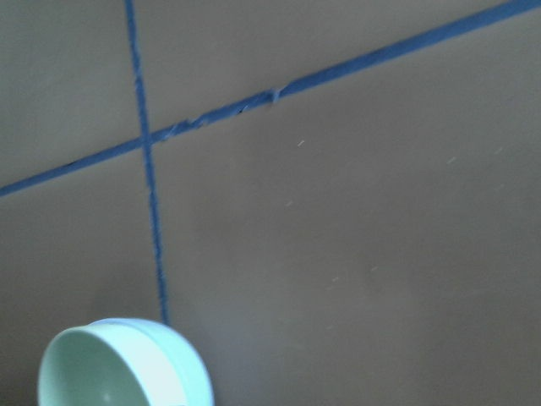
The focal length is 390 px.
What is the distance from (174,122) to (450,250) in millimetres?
237

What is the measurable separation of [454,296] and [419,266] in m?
0.026

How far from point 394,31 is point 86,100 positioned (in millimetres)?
288

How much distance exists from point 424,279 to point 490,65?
0.138 metres

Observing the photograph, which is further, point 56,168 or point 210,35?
point 56,168

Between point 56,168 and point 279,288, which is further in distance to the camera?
point 56,168

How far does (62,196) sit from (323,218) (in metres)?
0.270

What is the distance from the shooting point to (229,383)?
0.304 meters

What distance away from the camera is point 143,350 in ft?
0.859

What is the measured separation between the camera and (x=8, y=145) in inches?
16.86

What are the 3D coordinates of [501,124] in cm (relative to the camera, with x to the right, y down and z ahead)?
(13.8, -4.6, 23.4)

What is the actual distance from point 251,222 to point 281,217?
2.5 centimetres

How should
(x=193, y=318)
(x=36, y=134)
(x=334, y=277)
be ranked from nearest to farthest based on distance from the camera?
(x=334, y=277) < (x=193, y=318) < (x=36, y=134)

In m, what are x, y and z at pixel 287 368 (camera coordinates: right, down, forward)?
(0.012, 0.122, 0.285)

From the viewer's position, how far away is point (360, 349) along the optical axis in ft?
0.868

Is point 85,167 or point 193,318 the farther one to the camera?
point 85,167

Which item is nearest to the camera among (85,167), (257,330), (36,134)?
(257,330)

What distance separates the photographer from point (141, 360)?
255 mm

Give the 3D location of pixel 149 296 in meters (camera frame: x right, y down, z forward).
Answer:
(-0.106, 0.082, 0.339)

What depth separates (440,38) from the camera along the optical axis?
9.87 inches

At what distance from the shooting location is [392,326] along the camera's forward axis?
0.256m

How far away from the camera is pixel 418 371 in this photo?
24.9 centimetres

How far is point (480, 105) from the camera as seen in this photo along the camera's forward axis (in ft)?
0.785
